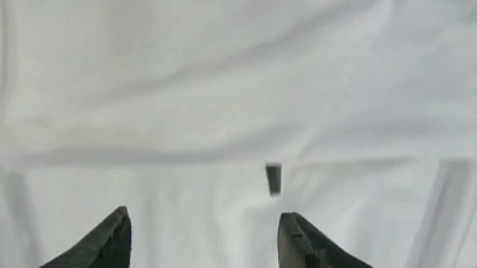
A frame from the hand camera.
Assuming the gripper stays put, which way should the white cloth near (424, 65) be moved to align with it? Choose left or right.
A) left
B) right
A)
Say the robot moves its gripper 6 centimetres forward in the direction it's pointing. Would the fingertips end up past where they'd be level with the white cloth near (424, 65)?
A) No
B) Yes
A)
